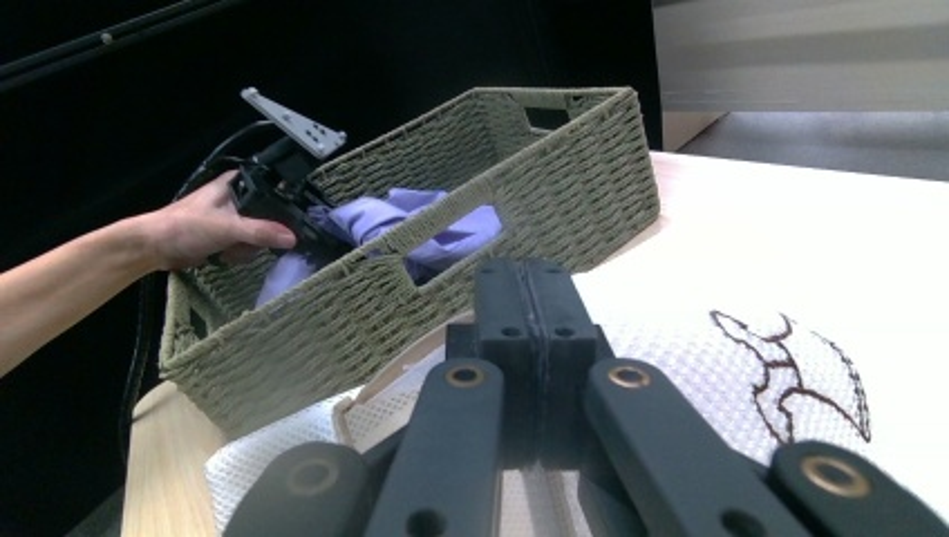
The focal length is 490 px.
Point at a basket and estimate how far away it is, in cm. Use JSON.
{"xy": [256, 363], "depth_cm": 29.8}
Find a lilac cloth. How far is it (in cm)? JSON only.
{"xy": [368, 218], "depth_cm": 42.4}
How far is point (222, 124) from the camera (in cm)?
100.9
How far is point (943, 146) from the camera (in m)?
1.178
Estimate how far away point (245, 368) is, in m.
0.296
